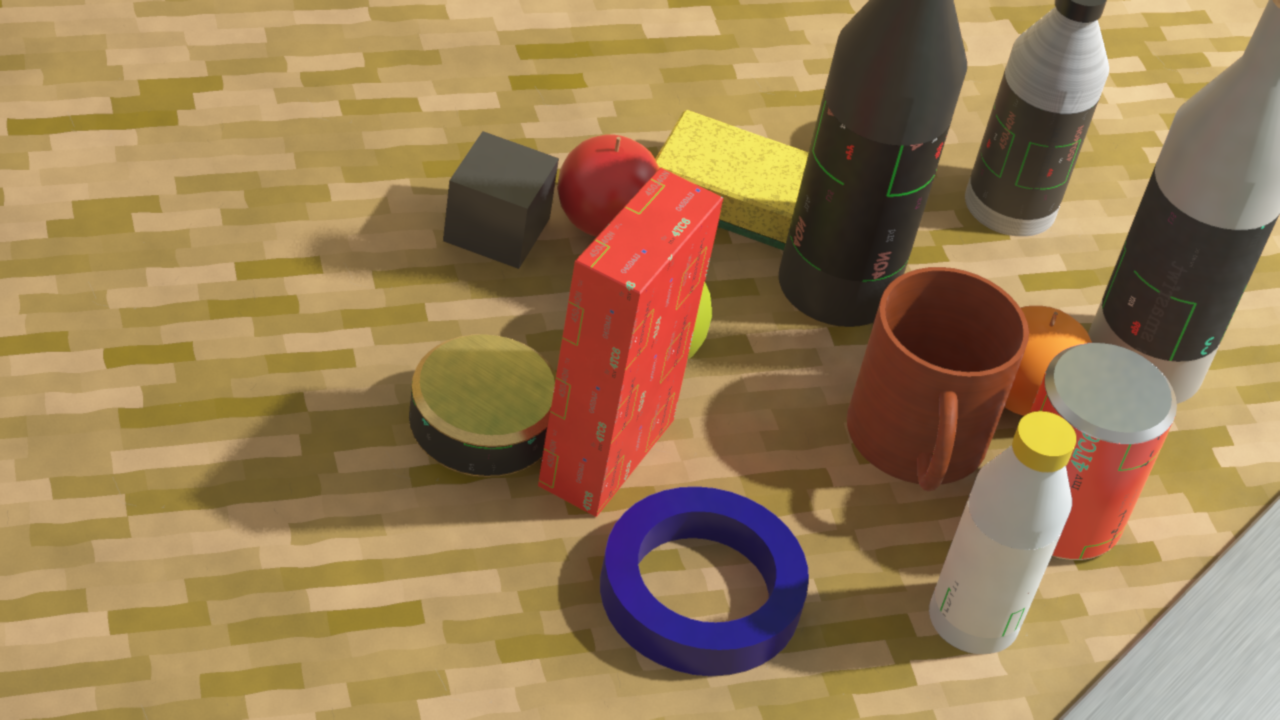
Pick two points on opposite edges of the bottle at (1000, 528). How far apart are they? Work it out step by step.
Physical span ≈ 5.0 cm
Endpoints: (963, 513), (1052, 550)
Span in the image = sqrt((1052 - 963)^2 + (550 - 513)^2) = 96 px
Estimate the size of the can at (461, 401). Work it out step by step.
Physical span ≈ 7.8 cm
Endpoints: (411, 393), (548, 416)
Span in the image = sqrt((548 - 411)^2 + (416 - 393)^2) = 139 px
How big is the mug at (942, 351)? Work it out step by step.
Physical span ≈ 12.6 cm
Endpoints: (896, 477), (972, 273)
Span in the image = sqrt((972 - 896)^2 + (477 - 273)^2) = 218 px
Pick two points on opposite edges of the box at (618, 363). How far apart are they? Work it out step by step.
Physical span ≈ 20.1 cm
Endpoints: (586, 511), (662, 168)
Span in the image = sqrt((662 - 586)^2 + (511 - 168)^2) = 351 px
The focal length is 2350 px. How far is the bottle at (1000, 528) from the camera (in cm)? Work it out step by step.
Depth = focal length * physical span / span in the image = 2350 * 5.0 / 96 = 122.4 cm
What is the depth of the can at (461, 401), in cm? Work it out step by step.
Depth = focal length * physical span / span in the image = 2350 * 7.8 / 139 = 131.9 cm
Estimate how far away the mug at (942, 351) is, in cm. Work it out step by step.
Depth = focal length * physical span / span in the image = 2350 * 12.6 / 218 = 135.8 cm
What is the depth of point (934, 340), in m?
1.397
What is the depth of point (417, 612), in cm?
125.3
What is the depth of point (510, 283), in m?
1.433
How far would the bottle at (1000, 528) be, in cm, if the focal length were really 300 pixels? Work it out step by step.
Depth = focal length * physical span / span in the image = 300 * 5.0 / 96 = 15.6 cm
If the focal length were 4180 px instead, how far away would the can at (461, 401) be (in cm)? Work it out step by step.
Depth = focal length * physical span / span in the image = 4180 * 7.8 / 139 = 234.6 cm
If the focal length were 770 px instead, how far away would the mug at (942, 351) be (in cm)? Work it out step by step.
Depth = focal length * physical span / span in the image = 770 * 12.6 / 218 = 44.5 cm
